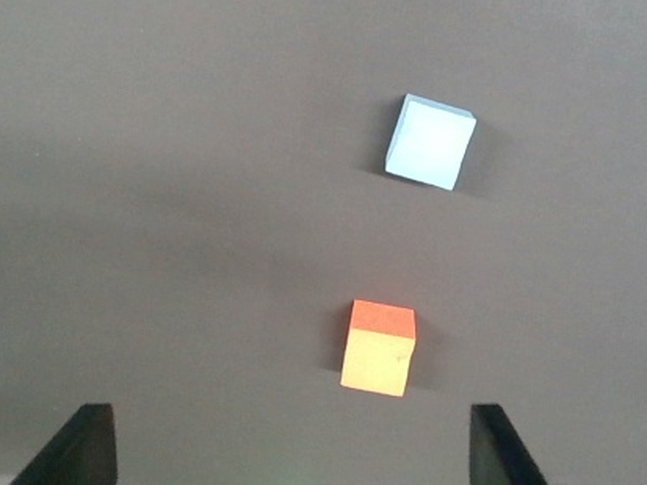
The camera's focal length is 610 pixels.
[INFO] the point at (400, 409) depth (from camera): 65.1 centimetres
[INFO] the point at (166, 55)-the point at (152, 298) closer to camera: the point at (166, 55)
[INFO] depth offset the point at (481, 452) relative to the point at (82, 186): -46.3 centimetres
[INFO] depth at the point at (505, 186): 56.2 centimetres
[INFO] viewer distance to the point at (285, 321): 63.1 centimetres
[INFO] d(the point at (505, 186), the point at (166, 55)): 33.7 centimetres
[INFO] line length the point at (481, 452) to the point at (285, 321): 49.6 centimetres
